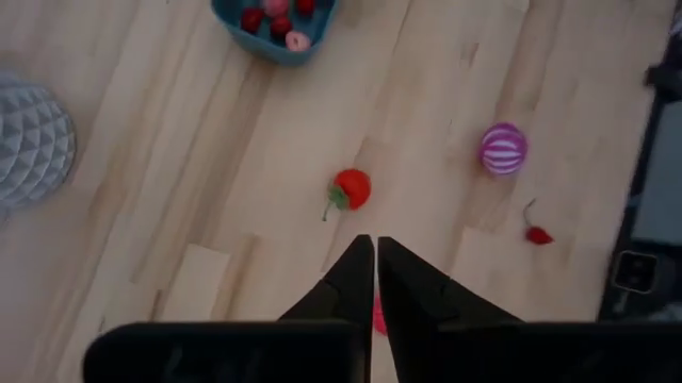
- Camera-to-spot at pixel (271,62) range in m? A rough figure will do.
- 0.36 m
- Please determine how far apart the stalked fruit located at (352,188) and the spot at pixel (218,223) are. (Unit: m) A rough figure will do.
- 0.14 m
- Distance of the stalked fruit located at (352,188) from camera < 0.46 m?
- yes
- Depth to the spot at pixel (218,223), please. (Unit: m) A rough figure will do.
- 0.34 m
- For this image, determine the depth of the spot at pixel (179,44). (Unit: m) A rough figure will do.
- 0.34 m
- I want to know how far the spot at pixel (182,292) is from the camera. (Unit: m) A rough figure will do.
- 0.34 m
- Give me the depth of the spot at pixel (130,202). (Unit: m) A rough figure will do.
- 0.33 m
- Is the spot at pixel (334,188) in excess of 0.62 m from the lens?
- no
